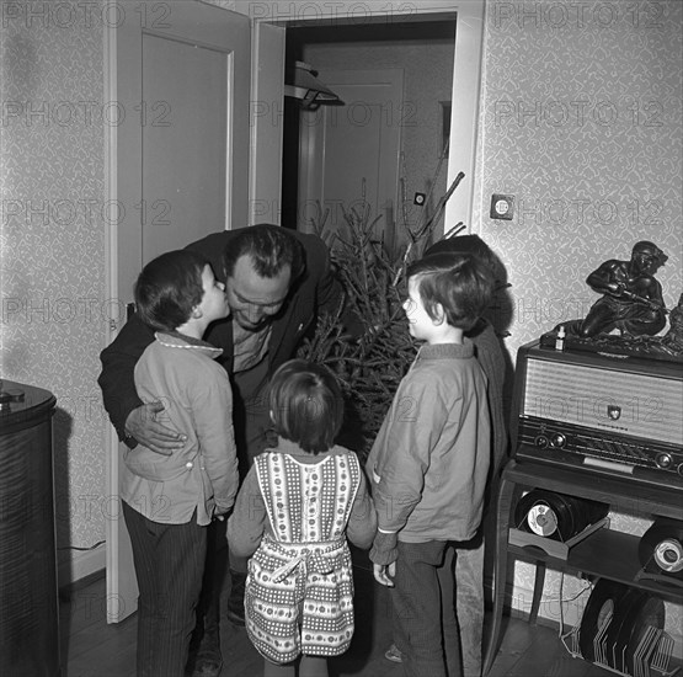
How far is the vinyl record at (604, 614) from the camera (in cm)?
288.3
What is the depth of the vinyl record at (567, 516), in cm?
279.5
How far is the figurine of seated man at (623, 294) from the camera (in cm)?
272.5
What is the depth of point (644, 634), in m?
2.81
